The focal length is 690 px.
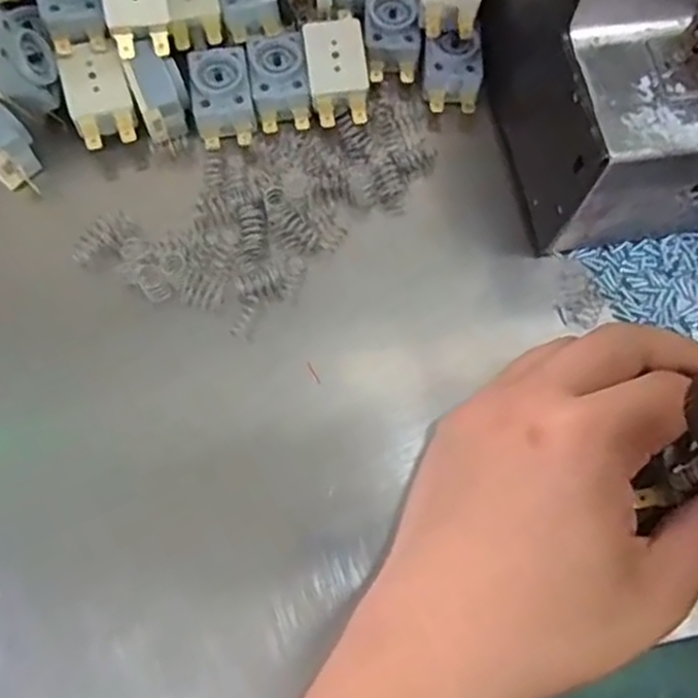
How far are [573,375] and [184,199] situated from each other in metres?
0.199

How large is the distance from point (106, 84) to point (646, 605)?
29.1cm

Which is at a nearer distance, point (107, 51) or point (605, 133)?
point (605, 133)

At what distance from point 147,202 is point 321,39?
11.2 centimetres

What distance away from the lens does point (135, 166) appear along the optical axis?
0.327 metres

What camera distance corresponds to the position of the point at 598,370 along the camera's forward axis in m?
0.218

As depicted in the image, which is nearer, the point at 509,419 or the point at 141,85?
the point at 509,419

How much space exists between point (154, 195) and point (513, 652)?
0.815 ft

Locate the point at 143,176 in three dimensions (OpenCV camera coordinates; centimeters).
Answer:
(-9.8, -8.2, 32.7)

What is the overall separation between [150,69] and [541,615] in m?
0.263

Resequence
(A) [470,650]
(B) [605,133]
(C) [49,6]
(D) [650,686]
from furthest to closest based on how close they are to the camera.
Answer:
(C) [49,6]
(D) [650,686]
(B) [605,133]
(A) [470,650]

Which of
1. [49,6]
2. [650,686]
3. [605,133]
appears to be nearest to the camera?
[605,133]

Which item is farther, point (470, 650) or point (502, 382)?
point (502, 382)

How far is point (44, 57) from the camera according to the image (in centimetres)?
29.8

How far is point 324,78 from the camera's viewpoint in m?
0.303

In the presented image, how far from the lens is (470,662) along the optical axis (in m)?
0.196

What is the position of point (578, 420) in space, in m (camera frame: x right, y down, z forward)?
(0.067, 0.021, 0.200)

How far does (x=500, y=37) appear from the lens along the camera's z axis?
0.308 meters

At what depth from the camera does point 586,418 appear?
200mm

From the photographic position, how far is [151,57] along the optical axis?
29.8cm

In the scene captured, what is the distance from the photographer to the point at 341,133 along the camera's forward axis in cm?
31.1

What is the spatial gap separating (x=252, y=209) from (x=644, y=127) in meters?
0.159

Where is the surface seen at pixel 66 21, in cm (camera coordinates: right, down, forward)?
(-12.3, -14.3, 29.7)
